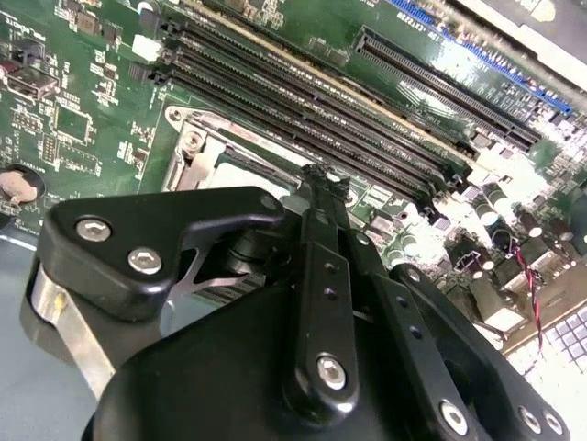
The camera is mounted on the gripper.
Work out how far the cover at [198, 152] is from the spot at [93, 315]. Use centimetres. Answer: ~11.9 cm.
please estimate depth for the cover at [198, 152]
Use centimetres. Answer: ~17.6 cm.
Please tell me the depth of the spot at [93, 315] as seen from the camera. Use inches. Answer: ~2.7 in.
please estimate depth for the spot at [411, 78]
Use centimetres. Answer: ~14.3 cm.
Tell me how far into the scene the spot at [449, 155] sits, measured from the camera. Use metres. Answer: ~0.169 m.
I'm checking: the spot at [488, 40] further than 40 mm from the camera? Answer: Yep.
